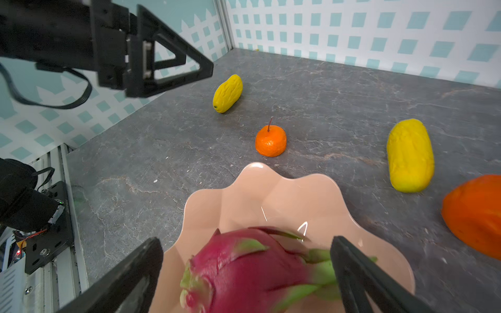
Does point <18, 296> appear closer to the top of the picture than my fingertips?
No.

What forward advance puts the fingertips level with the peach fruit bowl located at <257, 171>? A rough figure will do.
Estimated 0.15 m.

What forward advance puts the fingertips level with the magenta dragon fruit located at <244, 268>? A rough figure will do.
Estimated 0.03 m.

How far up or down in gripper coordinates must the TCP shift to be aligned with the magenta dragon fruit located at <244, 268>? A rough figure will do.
Go 0.07 m down.

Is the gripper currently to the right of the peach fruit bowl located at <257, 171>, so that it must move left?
No

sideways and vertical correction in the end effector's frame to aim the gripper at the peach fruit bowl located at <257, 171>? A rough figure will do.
It's 0.02 m right and 0.05 m down.

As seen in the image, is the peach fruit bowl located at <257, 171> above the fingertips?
Yes.

